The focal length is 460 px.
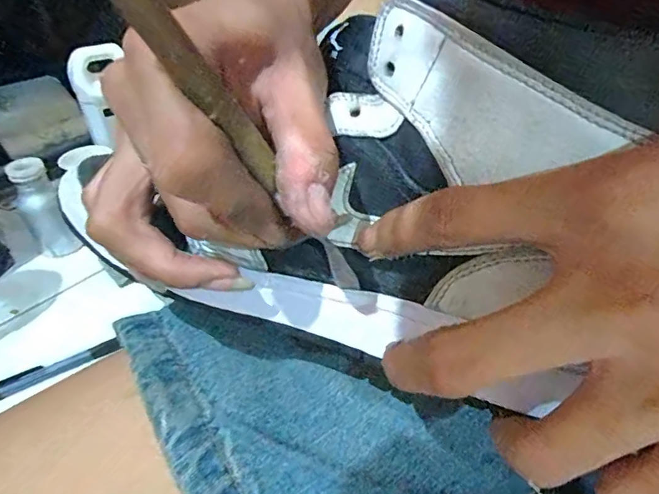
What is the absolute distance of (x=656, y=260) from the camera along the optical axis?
9.4 centimetres

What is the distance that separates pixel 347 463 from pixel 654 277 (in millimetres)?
147

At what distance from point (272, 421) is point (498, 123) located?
15.2cm

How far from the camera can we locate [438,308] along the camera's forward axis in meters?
0.161

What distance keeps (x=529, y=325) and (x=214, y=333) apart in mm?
170

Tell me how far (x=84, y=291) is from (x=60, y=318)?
3.5 centimetres

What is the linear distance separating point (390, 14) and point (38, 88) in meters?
0.798

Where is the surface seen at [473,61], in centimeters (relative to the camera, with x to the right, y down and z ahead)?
(4.4, -5.6, 13.7)

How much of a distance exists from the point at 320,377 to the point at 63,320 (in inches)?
15.22

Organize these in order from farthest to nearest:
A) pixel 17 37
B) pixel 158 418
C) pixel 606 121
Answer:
pixel 17 37 → pixel 158 418 → pixel 606 121

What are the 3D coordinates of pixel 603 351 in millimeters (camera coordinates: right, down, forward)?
(64, 24, 105)

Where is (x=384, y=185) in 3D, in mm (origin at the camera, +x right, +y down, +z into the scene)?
(21, -23, 169)

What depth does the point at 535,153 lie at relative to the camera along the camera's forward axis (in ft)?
0.435

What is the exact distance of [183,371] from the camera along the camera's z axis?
0.218 meters

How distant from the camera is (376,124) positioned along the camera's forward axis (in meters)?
0.172

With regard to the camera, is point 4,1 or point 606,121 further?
point 4,1

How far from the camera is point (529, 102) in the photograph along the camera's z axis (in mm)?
130

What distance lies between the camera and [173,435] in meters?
0.194

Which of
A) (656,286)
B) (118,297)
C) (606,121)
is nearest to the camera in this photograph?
(656,286)

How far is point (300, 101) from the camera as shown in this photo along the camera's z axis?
157mm

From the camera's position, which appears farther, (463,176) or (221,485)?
(221,485)

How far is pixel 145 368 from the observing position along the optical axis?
21.3 centimetres

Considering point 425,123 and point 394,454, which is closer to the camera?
point 425,123
